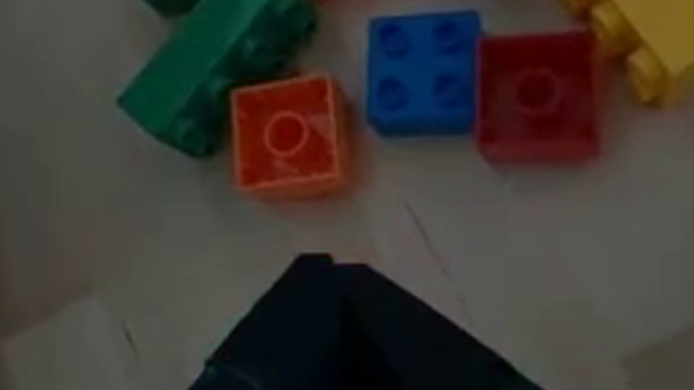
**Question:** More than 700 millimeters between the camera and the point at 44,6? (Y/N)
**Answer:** N

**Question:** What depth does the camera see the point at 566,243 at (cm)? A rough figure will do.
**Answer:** The depth is 26 centimeters.

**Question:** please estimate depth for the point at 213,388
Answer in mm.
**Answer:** Roughly 71 millimeters from the viewpoint.

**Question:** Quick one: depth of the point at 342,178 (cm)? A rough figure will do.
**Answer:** The point at 342,178 sits about 26 centimeters away.

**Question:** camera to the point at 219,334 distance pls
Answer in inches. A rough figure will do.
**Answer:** It's 11 inches away.

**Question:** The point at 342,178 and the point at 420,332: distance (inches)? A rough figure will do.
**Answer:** Approximately 7 inches.

